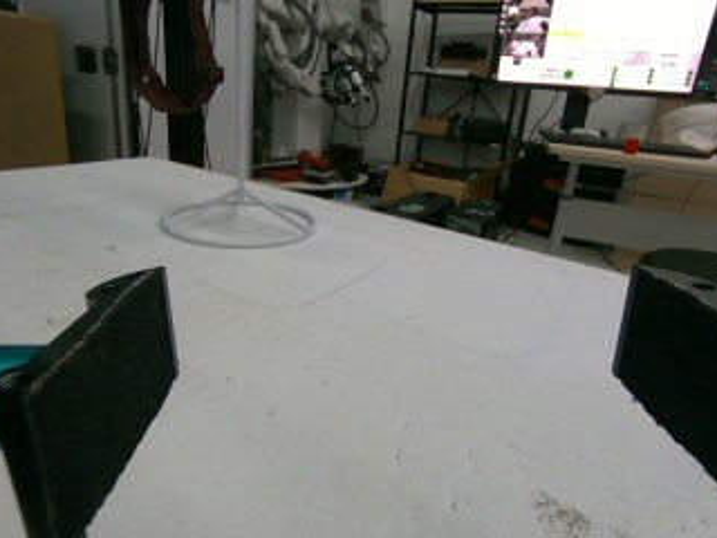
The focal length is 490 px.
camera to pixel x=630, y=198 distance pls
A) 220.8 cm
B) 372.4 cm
A)

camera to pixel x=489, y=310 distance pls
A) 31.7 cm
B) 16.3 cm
A)

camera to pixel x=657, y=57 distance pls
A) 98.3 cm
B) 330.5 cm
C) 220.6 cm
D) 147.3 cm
D)

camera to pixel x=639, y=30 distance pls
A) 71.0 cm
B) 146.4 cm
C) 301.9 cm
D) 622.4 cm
B)

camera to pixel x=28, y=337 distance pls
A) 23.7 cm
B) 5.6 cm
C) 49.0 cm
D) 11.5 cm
A)

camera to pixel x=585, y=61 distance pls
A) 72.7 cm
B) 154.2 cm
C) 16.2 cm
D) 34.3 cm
B)

